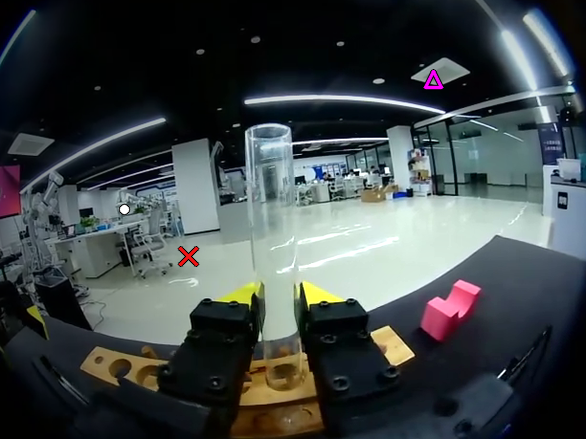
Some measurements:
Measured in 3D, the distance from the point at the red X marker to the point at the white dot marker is 2.22 m.
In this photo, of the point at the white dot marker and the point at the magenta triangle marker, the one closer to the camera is the point at the magenta triangle marker.
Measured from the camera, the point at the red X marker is 3.10 m away.
